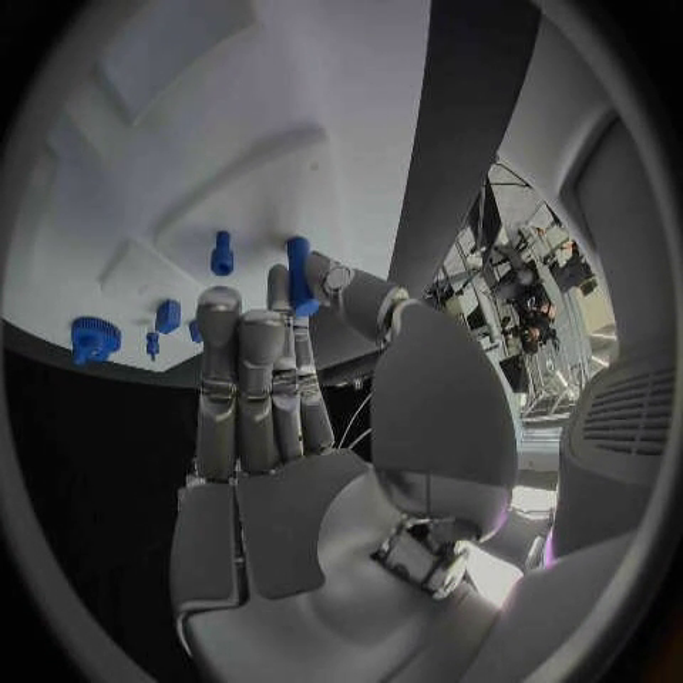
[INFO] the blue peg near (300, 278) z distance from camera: 0.113 meters
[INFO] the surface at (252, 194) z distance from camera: 0.086 meters
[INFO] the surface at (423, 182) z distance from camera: 0.114 meters
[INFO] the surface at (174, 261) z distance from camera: 0.100 meters
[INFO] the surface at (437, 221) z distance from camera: 0.152 meters
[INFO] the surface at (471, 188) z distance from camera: 0.119 meters
